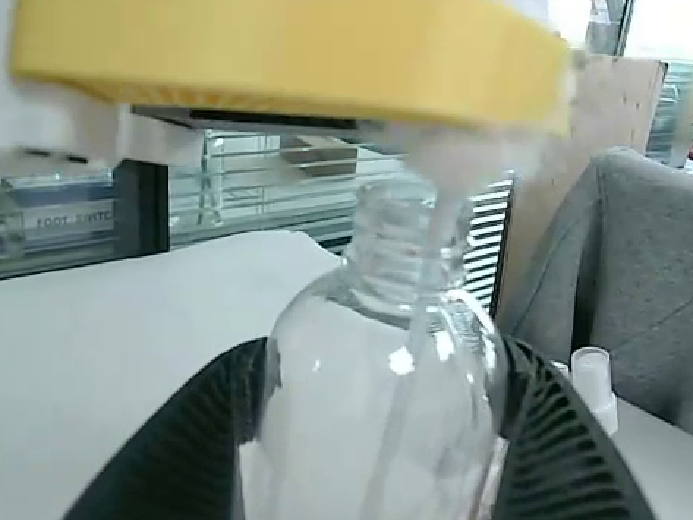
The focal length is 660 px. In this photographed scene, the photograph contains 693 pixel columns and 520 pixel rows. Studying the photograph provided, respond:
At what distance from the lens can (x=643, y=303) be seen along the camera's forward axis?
55.2 centimetres

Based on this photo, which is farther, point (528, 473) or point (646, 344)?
point (646, 344)

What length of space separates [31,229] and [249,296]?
0.853 feet

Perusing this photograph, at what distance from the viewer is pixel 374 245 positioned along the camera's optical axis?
111 millimetres

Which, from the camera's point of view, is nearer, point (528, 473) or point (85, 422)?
point (528, 473)

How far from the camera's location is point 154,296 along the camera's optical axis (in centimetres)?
71.0

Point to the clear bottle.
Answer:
(350, 422)

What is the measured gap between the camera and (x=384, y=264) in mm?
110

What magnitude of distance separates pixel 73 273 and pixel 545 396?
722 mm

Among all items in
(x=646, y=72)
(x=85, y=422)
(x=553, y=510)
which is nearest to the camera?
(x=553, y=510)

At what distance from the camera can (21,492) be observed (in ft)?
1.40

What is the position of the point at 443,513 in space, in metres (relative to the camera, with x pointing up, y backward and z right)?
(-0.048, -0.124, 0.018)

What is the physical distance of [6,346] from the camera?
592 mm

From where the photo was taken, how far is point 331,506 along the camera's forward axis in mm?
121

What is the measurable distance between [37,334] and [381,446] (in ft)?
1.88

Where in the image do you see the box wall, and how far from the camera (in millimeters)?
(598,114), 1133 millimeters

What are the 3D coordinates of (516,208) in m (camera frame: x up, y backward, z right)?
(0.088, -1.113, 0.291)

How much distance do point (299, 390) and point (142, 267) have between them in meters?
0.70

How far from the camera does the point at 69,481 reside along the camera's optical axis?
43.9cm
